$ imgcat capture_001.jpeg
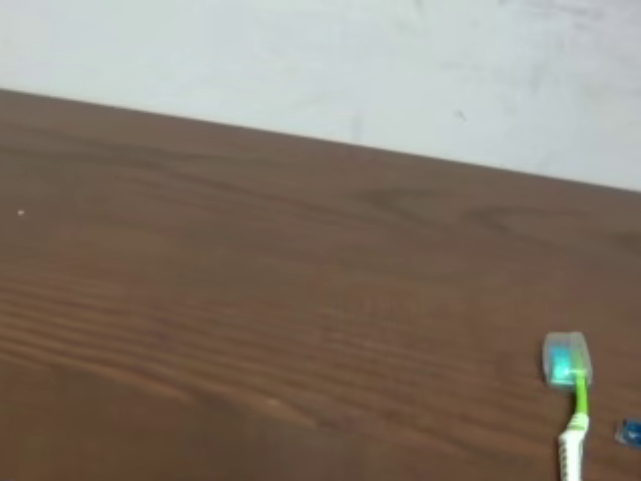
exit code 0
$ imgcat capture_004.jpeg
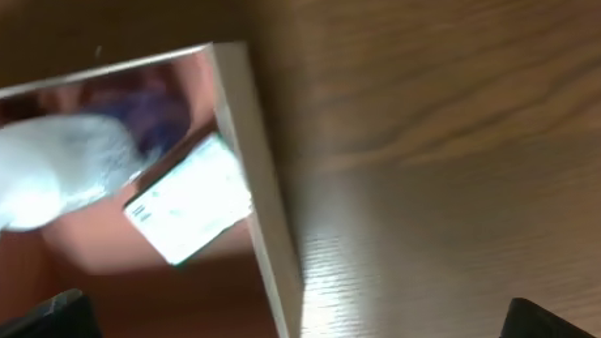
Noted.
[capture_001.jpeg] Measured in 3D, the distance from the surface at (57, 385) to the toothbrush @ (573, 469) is 9.9 inches.
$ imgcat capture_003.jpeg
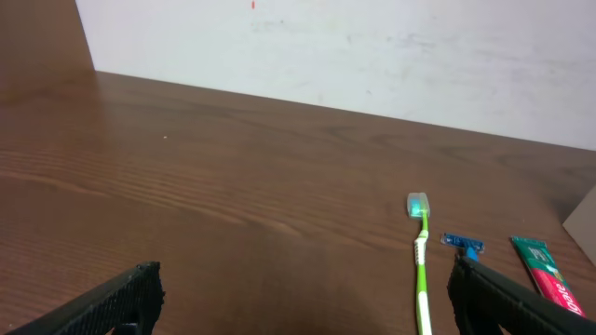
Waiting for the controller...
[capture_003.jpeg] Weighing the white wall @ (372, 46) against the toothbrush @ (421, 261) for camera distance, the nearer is the toothbrush.
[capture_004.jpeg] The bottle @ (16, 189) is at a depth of 6.5 inches.
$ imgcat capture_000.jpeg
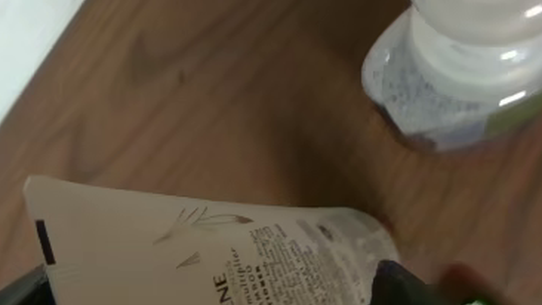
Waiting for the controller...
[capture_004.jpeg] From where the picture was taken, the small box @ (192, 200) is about 10.6 inches away.
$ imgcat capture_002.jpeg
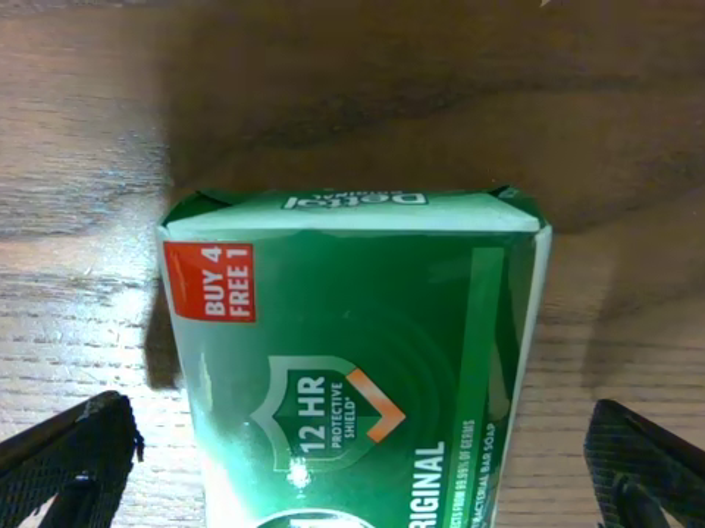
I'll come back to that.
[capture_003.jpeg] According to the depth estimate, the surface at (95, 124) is 18.7 inches from the camera.
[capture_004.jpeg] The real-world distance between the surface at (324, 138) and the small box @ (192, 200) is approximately 3.8 inches.
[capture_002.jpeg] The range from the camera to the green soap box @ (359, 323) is 2.7 inches.
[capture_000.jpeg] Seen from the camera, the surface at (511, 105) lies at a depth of 6.3 inches.
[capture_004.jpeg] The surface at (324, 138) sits 11.3 inches from the camera.
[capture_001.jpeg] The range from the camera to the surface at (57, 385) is 12.6 inches.
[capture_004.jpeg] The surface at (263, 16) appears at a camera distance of 10.4 inches.
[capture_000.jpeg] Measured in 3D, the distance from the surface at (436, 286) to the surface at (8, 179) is 12.4 inches.
